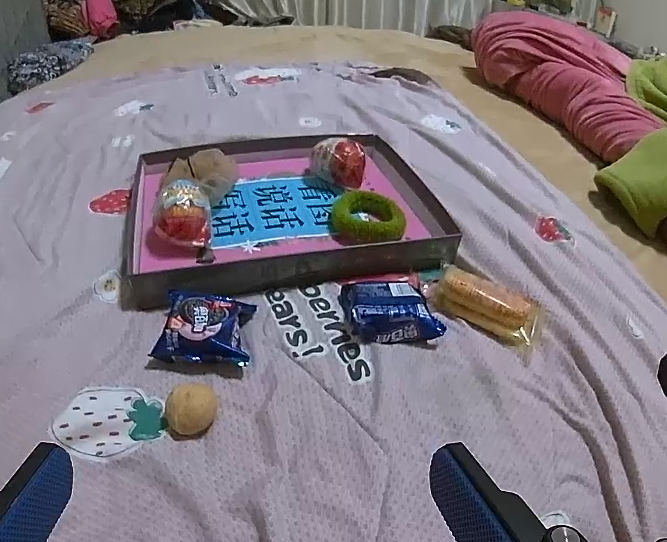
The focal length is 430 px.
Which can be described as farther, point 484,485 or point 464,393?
point 464,393

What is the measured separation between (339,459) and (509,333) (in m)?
0.173

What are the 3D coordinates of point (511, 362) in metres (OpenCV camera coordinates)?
(0.141, 0.066, 0.311)

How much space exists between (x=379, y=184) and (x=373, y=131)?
144 mm

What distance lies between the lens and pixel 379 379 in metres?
0.288

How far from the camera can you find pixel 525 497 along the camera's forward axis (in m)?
0.223

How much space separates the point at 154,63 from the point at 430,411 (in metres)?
1.106

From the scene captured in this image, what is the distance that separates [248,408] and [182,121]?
0.488 meters

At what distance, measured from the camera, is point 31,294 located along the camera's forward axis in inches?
12.18

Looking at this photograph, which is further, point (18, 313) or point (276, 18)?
point (276, 18)

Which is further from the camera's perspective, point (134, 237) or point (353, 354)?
point (134, 237)

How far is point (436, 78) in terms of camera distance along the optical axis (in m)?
0.977

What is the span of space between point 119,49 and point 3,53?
0.416 meters

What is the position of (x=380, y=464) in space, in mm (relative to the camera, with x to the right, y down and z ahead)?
(31, 112, 237)

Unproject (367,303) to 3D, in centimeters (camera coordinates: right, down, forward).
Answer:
(2.6, 2.4, 32.2)

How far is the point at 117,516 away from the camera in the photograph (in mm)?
187

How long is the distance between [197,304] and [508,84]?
3.158 ft

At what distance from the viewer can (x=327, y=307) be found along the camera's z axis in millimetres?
350

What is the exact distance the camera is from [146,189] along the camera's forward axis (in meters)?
0.459

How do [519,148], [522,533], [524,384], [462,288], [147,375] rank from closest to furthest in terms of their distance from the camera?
1. [522,533]
2. [147,375]
3. [524,384]
4. [462,288]
5. [519,148]

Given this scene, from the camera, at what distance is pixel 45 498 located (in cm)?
7.5

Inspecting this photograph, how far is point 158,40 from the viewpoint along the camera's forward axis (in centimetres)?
125.5

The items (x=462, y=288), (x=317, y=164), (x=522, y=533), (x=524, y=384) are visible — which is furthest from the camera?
(x=317, y=164)
